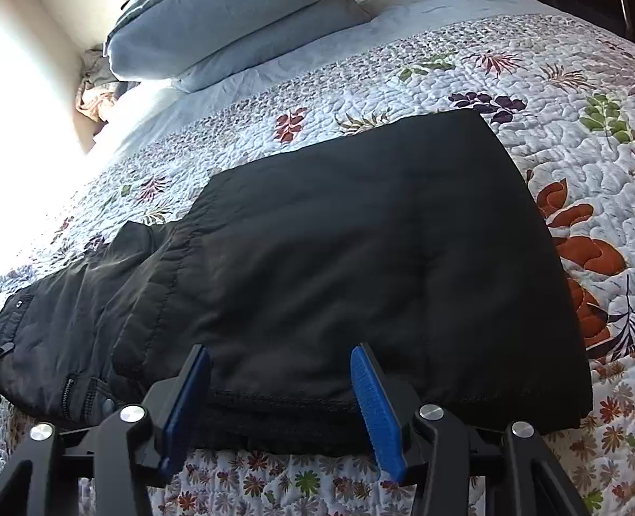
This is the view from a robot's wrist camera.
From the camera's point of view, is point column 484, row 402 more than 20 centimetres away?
no
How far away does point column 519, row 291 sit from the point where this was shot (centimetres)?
11.9
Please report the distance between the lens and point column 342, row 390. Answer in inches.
4.9
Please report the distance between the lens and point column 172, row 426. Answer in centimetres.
6.8
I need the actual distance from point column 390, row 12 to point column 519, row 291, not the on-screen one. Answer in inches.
36.0
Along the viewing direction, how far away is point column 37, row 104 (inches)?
47.5
